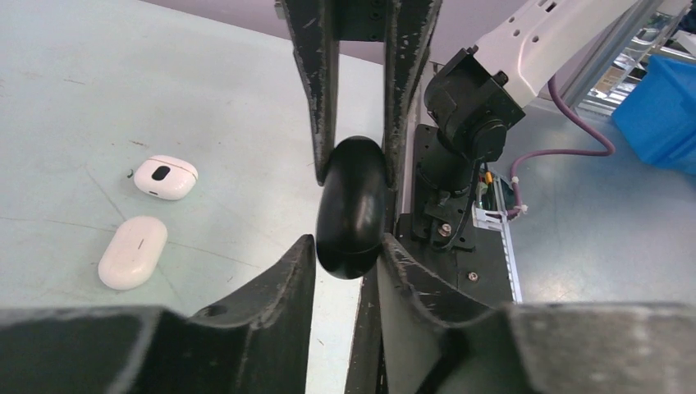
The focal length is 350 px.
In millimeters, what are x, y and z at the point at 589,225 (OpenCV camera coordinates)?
(304, 35, 445)

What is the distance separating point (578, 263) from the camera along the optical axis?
1.305 ft

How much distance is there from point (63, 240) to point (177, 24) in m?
0.419

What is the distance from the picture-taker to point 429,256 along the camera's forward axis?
0.360 m

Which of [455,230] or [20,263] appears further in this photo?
[455,230]

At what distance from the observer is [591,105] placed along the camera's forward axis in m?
0.666

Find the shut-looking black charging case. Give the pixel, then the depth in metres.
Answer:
(353, 193), 0.126 metres

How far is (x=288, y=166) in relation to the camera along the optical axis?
410mm

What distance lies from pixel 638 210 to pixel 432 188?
0.316 m

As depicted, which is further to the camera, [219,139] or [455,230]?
[219,139]

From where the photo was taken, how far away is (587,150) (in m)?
0.540

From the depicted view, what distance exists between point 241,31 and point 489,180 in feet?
1.531

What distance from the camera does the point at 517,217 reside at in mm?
428

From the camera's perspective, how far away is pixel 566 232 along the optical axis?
1.402 feet

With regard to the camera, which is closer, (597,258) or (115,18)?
(597,258)

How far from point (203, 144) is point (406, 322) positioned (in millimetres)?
393

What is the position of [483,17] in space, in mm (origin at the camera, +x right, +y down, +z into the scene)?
(221, -301, 584)

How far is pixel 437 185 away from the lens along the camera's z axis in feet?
1.327
